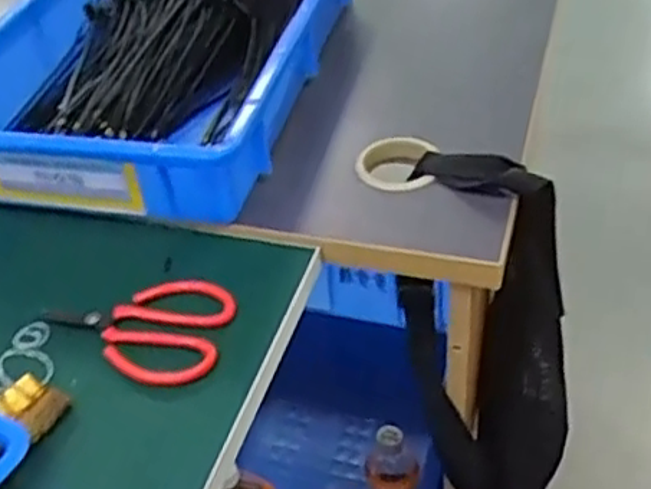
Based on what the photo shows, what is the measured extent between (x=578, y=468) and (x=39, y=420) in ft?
3.706

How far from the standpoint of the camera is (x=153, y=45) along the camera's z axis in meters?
0.722

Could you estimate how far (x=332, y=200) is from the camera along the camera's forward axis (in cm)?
66.3

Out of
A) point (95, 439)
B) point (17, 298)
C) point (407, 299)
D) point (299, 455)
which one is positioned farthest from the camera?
point (299, 455)

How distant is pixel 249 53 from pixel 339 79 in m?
0.254

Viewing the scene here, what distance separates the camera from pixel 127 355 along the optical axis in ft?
1.716

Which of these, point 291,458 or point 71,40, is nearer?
point 71,40

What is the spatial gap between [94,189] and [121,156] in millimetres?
44

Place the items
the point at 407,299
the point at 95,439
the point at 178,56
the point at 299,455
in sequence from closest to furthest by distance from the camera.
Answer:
the point at 95,439
the point at 407,299
the point at 178,56
the point at 299,455

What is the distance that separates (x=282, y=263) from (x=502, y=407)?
0.285 m

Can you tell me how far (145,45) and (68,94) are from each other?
3.22 inches

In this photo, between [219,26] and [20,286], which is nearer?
[20,286]

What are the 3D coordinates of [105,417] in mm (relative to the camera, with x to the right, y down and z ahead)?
(-137, 108, 507)

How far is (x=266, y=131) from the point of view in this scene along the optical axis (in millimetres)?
625

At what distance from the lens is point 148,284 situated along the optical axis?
58.0cm

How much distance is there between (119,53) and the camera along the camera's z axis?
733 millimetres

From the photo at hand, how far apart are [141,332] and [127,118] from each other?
0.234m

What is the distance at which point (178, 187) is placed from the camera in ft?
1.919

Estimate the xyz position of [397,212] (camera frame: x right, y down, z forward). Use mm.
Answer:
(57, -26, 652)

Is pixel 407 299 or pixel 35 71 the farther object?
pixel 35 71

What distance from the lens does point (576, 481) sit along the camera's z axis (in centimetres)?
140.5

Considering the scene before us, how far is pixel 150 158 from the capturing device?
57.1 centimetres

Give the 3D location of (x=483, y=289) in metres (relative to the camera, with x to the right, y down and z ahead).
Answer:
(0.111, 0.032, 0.578)
